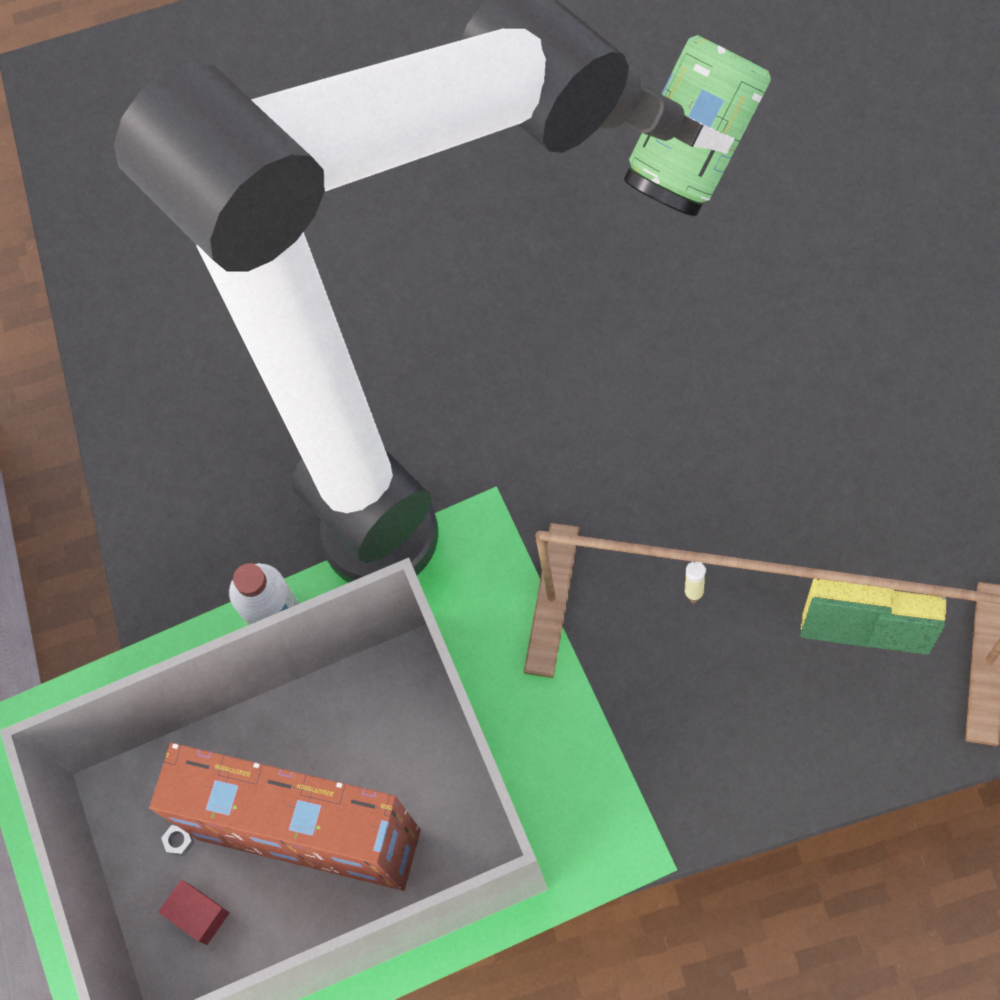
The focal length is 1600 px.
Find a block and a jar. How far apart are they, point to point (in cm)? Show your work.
Block: at (193, 912), depth ≈ 150.3 cm
Jar: at (710, 101), depth ≈ 146.4 cm
Offset in the image plane ≈ 89.2 cm
Depth offset = 150.3 − 146.4 = 3.9 cm
Distance = √(offset in the image plane² + depth offset²) = √(89.2² + 3.9²) = 89.3 cm
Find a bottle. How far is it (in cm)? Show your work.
Position in the image: (260, 592)
Opposite edges: (231, 601), (283, 579)
Apparent span = √((283 − 231)² + (601 − 579)²) = 56 px
Actual span ≈ 5.5 cm
Distance from the camera = focal length × actual span / apparent span = 1600 × 5.5 / 56 = 157.1 cm
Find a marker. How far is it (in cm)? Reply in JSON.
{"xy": [695, 581], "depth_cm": 144.0}
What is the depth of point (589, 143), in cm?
182.3
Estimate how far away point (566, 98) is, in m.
1.226
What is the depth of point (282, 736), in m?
1.593
